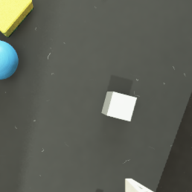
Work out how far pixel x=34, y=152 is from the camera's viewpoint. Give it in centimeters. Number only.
38.0
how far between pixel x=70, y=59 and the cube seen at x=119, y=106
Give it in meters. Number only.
0.126
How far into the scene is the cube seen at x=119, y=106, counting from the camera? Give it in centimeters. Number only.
36.8
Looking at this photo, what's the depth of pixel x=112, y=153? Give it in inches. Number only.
16.3
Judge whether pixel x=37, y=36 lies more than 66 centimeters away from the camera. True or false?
False
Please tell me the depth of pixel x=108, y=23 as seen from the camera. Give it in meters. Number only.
0.403
